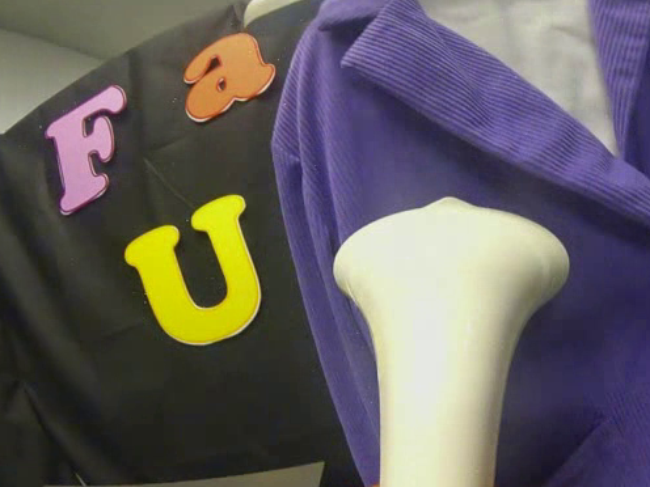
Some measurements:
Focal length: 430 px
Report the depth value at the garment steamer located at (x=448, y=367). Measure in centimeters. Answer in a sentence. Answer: Seen from the camera, the garment steamer located at (x=448, y=367) lies at a depth of 11.4cm.
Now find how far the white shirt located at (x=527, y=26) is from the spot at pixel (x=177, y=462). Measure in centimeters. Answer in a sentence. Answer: A string stretched from the spot at pixel (x=177, y=462) to the white shirt located at (x=527, y=26) would measure 108.6cm.
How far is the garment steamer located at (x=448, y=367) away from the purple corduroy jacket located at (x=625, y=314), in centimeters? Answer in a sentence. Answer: The straight-line distance between the garment steamer located at (x=448, y=367) and the purple corduroy jacket located at (x=625, y=314) is 15.4cm.
